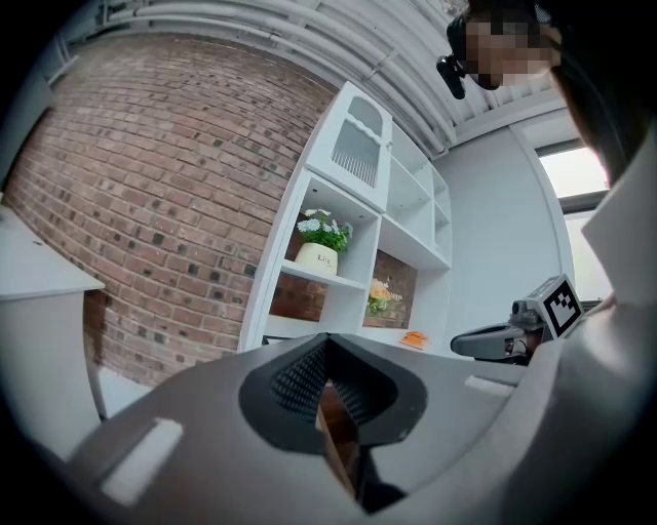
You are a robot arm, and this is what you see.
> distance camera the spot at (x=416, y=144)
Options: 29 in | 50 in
50 in
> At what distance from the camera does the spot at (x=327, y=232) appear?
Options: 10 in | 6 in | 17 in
17 in
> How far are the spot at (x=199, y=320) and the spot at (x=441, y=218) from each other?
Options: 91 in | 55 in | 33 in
55 in
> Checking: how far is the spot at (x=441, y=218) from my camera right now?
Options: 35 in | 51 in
35 in
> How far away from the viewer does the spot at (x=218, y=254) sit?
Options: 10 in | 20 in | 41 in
20 in
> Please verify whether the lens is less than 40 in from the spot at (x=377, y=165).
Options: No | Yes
Yes
